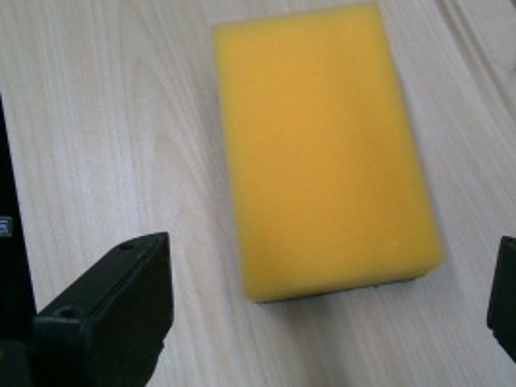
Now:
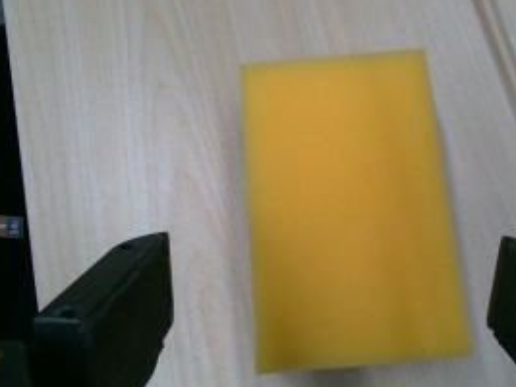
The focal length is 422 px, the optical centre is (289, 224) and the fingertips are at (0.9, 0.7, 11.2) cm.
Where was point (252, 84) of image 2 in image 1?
[222, 43]
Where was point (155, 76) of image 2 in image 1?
[133, 55]
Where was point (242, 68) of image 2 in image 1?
[212, 29]
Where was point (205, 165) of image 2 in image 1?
[185, 129]
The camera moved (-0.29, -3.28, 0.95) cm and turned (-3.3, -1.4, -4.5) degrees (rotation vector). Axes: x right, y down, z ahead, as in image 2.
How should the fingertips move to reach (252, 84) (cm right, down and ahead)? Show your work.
Same point in image 1: (222, 43)
Lens distortion: small
With the camera's turn undone = (222, 43) rotated by (3.3, 1.4, 4.5) degrees = (247, 10)
Shift in y = 10 − 84 = -74 px
Pixels from centre = 10 − 224 = -214 px
Depth = (focal length × move down − pixels from centre × move ahead) / shift = (422 × (-3.28) − (-214) × 0.95) / (-74) = (-1384.16 − (-203.3)) / (-74) = -1180.86 / (-74) = 16.0 cm
Right of the camera = (x − centre x) × depth / focal length = (252 − 289) × 16.0 / 422 = -1.4 cm
Down from the camera = (y − centre y) × depth / focal length = (84 − 224) × 16.0 / 422 = -5.3 cm
From the fingertips = (right, down, depth) − fingertips = (-1.4, -5.3, 16.0) − (0.9, 0.7, 11.2) = (-2.3, -6.0, 4.8) cm
Would closing now pinch that exact spot? no
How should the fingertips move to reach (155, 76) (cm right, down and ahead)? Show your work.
Same point in image 1: (133, 55)
Lens distortion: small
With the camera's turn undone = (133, 55) rotated by (3.3, 1.4, 4.5) degrees = (156, 16)
Shift in y = 16 − 76 = -60 px
Pixels from centre = 16 − 224 = -208 px
Depth = (focal length × move down − pixels from centre × move ahead) / shift = (422 × (-3.28) − (-208) × 0.95) / (-60) = (-1384.16 − (-197.6)) / (-60) = -1186.56 / (-60) = 19.8 cm
Right of the camera = (x − centre x) × depth / focal length = (155 − 289) × 19.8 / 422 = -6.3 cm
Down from the camera = (y − centre y) × depth / focal length = (76 − 224) × 19.8 / 422 = -6.9 cm
From the fingertips = (right, down, depth) − fingertips = (-6.3, -6.9, 19.8) − (0.9, 0.7, 11.2) = (-7.2, -7.6, 8.6) cm
Would closing now pinch that exact spot? no
